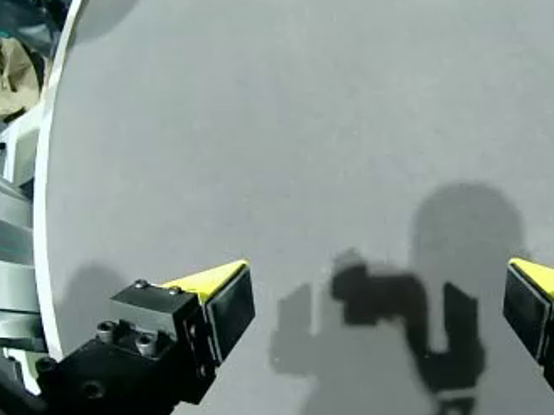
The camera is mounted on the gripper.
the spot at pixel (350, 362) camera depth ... 21.6 centimeters
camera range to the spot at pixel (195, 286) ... 10.5 centimeters
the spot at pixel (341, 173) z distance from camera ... 24.1 centimeters
